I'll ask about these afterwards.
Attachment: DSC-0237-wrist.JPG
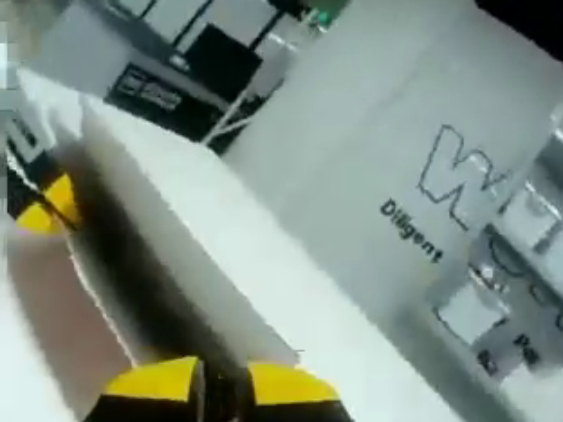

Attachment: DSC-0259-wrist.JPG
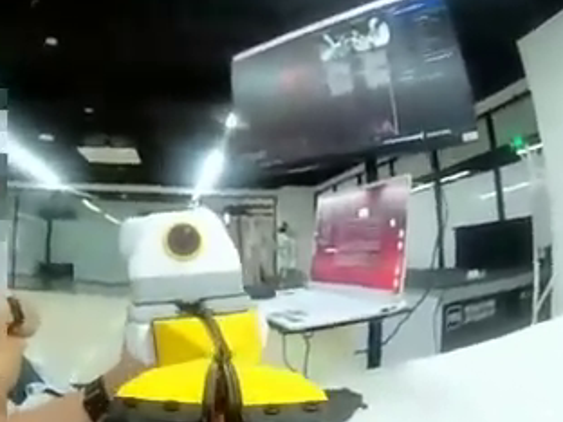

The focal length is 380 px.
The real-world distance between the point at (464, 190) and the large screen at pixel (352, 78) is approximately 12.5 feet.
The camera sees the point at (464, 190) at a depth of 13.3 feet.
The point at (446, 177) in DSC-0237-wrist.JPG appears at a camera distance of 7.5 feet.
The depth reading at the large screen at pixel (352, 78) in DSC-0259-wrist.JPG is 2.6 feet.
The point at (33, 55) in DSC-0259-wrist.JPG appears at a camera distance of 8.4 feet.
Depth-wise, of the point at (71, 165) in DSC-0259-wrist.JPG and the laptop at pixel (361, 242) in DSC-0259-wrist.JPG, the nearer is the laptop at pixel (361, 242) in DSC-0259-wrist.JPG.
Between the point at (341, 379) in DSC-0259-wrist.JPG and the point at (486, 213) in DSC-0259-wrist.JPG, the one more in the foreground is the point at (341, 379) in DSC-0259-wrist.JPG.
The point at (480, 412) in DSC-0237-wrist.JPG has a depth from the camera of 6.2 feet.
